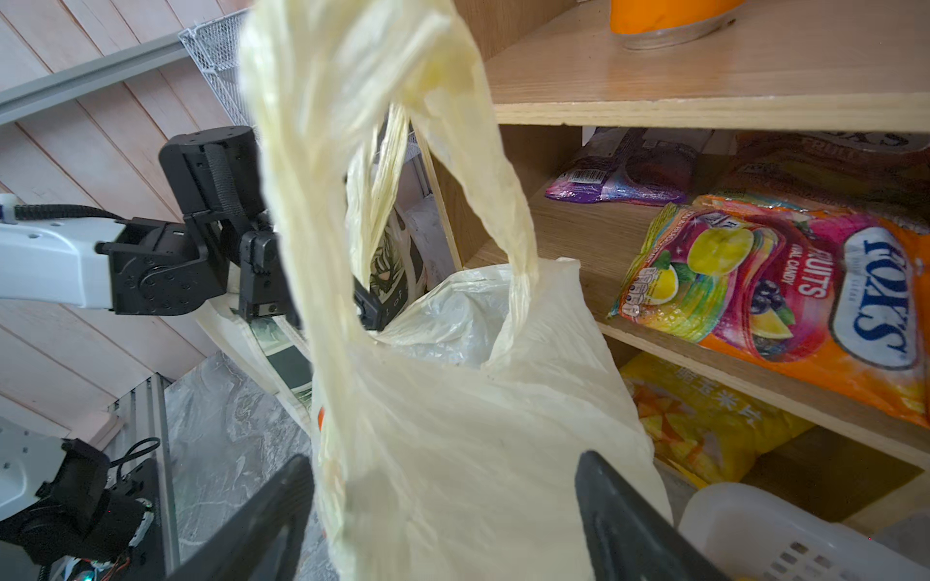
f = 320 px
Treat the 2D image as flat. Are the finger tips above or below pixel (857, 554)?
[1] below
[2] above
2

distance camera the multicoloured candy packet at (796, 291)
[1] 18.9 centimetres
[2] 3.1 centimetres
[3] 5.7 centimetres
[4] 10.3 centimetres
1

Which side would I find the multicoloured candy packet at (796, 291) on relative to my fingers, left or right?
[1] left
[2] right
2

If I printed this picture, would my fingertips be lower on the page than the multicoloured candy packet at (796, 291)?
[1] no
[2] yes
2

